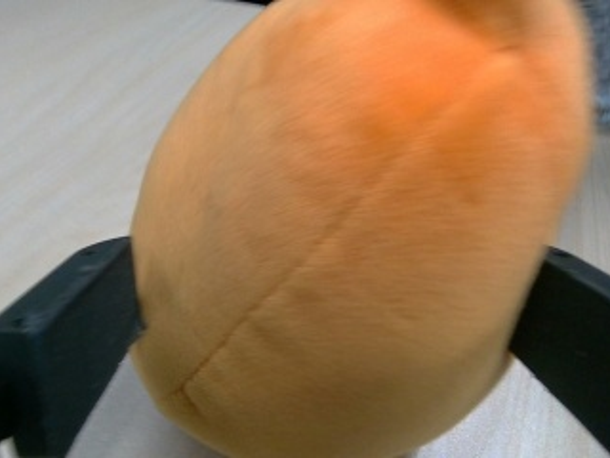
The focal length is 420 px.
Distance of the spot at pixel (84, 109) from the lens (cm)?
Around 27 centimetres.
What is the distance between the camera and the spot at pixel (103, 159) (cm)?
Around 23 centimetres.
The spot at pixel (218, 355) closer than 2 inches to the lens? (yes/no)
No.
